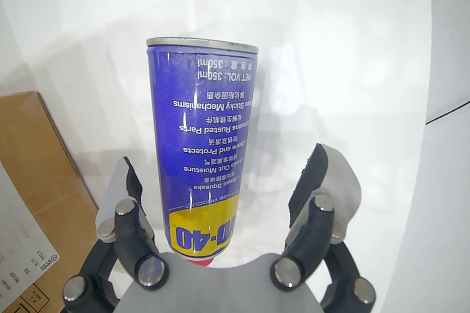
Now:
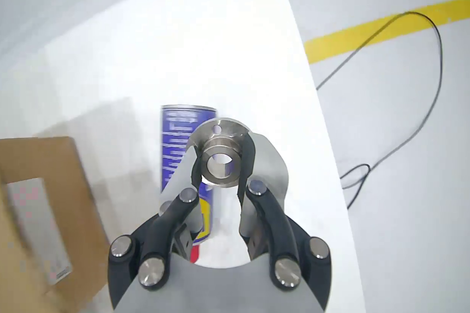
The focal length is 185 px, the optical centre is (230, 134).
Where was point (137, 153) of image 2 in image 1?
[125, 122]
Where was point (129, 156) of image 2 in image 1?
[115, 126]
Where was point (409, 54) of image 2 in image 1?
out of view
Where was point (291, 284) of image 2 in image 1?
on the gripper
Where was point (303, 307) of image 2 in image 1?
on the gripper
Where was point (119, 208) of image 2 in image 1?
[111, 186]
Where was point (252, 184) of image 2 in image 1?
moved
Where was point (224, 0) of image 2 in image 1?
out of view
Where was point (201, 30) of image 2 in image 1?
out of view
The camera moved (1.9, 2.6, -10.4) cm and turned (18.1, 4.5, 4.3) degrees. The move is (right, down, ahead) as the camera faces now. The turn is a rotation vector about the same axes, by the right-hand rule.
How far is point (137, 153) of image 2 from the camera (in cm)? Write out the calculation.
Match in image 1: (125, 122)
Lens distortion: small
Corrected for the turn = (125, 122) rotated by (-18.1, -4.5, -4.3) degrees = (102, 192)
Disparity in y = 192 − 153 = 39 px
Pixels from centre = 192 − 134 = 58 px
Depth = (focal length × move down − pixels from centre × move ahead) ÷ disparity = (185 × 2.6 − 58 × (-10.4)) ÷ 39 = (481 − (-603.2)) ÷ 39 = 1084.2 ÷ 39 = 27.8 cm
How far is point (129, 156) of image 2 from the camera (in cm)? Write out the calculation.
Match in image 1: (115, 126)
Lens distortion: small
Corrected for the turn = (115, 126) rotated by (-18.1, -4.5, -4.3) degrees = (90, 197)
Disparity in y = 197 − 156 = 41 px
Pixels from centre = 197 − 134 = 63 px
Depth = (focal length × move down − pixels from centre × move ahead) ÷ disparity = (185 × 2.6 − 63 × (-10.4)) ÷ 41 = (481 − (-655.2)) ÷ 41 = 1136.2 ÷ 41 = 27.7 cm
